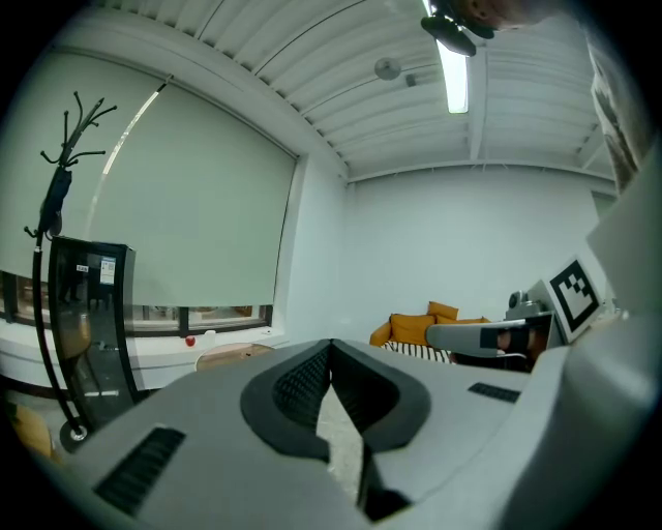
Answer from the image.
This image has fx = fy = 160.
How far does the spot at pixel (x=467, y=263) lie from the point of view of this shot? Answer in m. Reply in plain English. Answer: That's 1.54 m.
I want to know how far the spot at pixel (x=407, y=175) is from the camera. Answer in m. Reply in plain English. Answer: Approximately 2.03 m.
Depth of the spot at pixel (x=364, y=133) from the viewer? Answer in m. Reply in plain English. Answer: Somewhere near 1.65 m.
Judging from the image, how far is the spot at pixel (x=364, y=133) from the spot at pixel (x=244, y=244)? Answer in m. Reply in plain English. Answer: 1.99 m or so.
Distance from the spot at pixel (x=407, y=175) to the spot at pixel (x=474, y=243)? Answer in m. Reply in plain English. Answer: Roughly 1.35 m.
